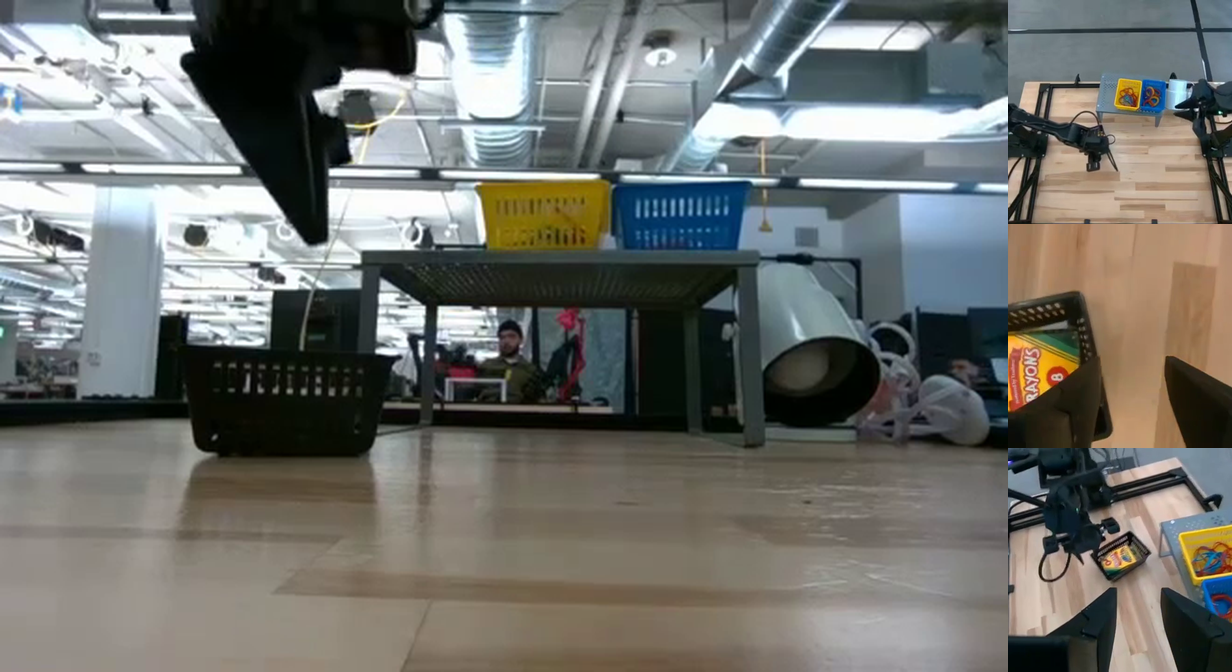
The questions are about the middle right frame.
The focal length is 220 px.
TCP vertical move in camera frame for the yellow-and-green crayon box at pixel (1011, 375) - Down
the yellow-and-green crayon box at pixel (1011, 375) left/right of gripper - Left
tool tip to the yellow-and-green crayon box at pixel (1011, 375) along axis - 2 inches
